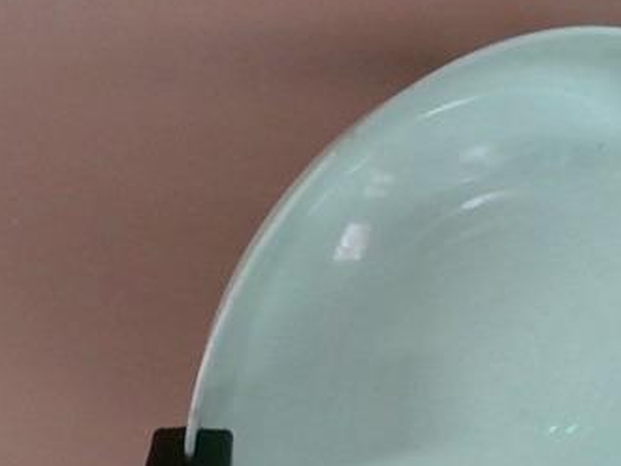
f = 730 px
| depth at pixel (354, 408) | 172 millimeters |
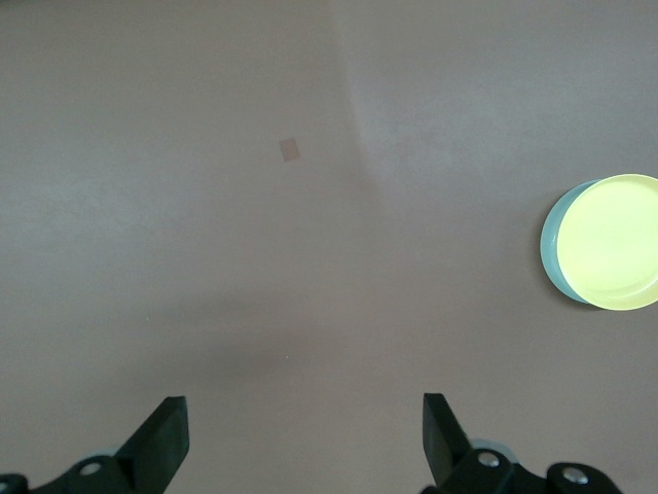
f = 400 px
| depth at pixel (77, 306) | 597 millimeters |
